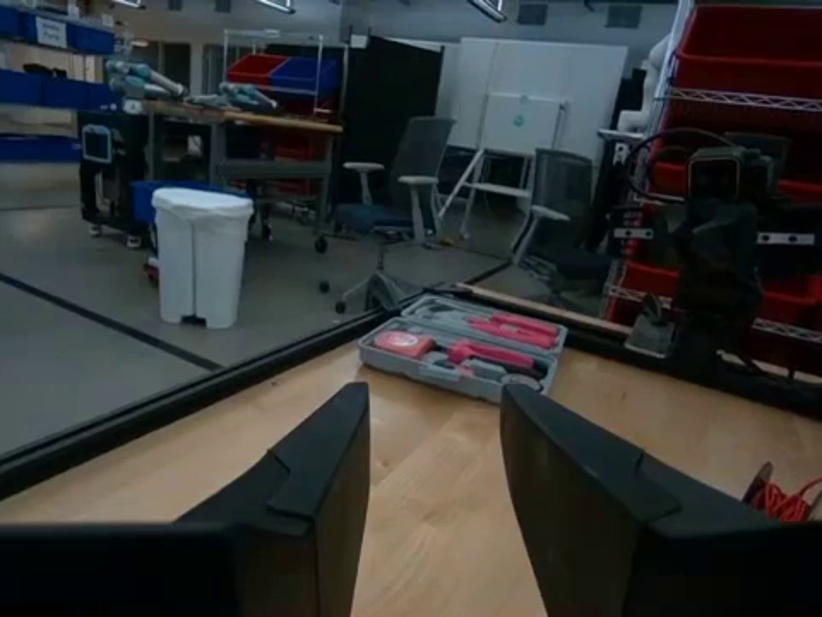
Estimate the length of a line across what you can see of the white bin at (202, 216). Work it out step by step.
Actual span: about 38.6 cm
Opposite edges: (159, 253), (243, 263)
Apparent span = sqrt((243 - 159)^2 + (263 - 253)^2) = 85 px
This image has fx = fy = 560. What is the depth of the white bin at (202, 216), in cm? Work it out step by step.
Depth = focal length * actual span / apparent span = 560 * 38.6 / 85 = 254.3 cm
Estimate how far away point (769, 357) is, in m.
1.811
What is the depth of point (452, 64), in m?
5.351
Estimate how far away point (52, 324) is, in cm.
251.2
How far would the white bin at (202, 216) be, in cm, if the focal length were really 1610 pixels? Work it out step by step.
Depth = focal length * actual span / apparent span = 1610 * 38.6 / 85 = 731.1 cm
